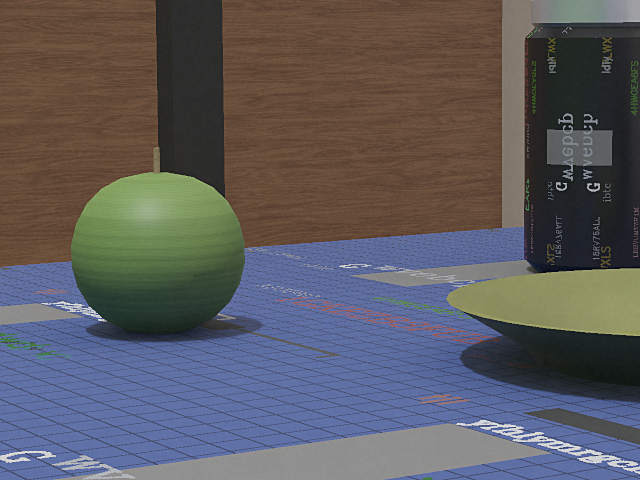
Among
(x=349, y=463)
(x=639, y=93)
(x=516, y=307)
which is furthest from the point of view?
(x=639, y=93)

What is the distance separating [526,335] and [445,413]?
54 millimetres

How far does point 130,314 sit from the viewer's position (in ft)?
2.37

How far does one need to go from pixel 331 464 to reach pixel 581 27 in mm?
422

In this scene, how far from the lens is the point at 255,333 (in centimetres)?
74.3

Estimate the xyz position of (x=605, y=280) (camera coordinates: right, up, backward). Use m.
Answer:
(0.112, -0.016, -0.743)

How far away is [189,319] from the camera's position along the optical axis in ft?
2.39

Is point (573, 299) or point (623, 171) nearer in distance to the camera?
point (573, 299)

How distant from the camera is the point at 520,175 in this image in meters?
5.12

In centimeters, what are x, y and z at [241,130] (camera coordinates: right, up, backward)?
(-19.1, 26.7, -459.8)

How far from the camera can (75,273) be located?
0.73 meters

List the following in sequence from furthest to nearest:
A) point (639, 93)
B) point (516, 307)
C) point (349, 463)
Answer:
point (639, 93), point (516, 307), point (349, 463)

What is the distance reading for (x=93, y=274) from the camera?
0.72m

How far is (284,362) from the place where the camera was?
677 millimetres

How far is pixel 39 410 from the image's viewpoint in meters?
0.59

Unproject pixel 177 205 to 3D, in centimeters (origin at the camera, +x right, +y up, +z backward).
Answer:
(-5.4, 1.3, -71.9)

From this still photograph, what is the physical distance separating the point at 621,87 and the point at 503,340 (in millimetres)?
208

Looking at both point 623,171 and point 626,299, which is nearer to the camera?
point 626,299

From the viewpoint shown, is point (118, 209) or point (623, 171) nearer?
point (118, 209)

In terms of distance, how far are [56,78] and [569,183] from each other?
136.05 inches

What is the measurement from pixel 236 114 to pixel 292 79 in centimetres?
19.2

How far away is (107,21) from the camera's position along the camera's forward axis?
4331 millimetres

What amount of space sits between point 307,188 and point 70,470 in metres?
4.24
